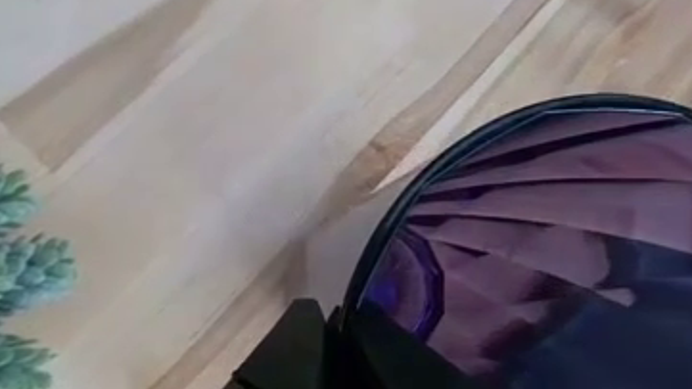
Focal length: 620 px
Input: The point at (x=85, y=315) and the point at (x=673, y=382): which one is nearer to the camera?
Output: point at (x=673, y=382)
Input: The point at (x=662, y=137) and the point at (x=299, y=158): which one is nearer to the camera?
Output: point at (x=662, y=137)
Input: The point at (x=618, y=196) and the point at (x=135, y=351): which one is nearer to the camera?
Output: point at (x=618, y=196)
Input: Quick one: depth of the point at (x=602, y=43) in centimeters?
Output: 30.8
